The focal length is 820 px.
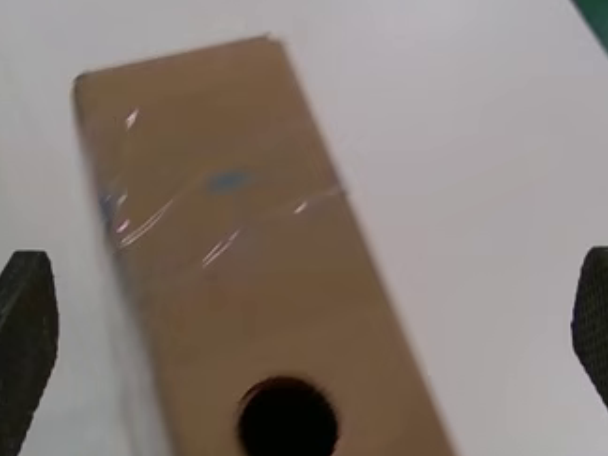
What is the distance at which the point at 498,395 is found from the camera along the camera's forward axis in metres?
0.42

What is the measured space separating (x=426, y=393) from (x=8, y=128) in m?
0.36

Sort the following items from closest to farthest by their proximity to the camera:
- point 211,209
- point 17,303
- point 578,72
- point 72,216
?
point 17,303, point 211,209, point 72,216, point 578,72

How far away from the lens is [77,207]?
43.0 centimetres

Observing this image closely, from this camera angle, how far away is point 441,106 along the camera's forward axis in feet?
1.63

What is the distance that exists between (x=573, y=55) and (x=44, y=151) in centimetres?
33.3

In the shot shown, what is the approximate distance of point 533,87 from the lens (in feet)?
1.69

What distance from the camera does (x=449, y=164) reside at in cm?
47.8

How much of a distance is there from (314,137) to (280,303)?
4.0cm

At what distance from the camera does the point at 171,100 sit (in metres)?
0.18

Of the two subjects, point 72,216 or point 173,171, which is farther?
point 72,216

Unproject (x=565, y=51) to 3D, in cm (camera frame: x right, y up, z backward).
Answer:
(16.6, 11.3, -53.1)

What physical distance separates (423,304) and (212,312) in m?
0.29

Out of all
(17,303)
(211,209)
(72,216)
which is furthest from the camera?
(72,216)

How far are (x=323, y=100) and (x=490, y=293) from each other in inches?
5.86

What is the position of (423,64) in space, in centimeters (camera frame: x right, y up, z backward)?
(7.3, 10.1, -51.0)

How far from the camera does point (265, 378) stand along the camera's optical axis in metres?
0.15

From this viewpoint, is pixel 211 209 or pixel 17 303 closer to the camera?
pixel 17 303

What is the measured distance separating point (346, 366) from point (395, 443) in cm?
1.7

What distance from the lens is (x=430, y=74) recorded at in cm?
50.8

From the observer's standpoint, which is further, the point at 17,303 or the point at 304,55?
the point at 304,55

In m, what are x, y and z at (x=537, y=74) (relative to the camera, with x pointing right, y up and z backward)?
(0.145, 0.096, -0.519)

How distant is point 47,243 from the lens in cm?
41.8
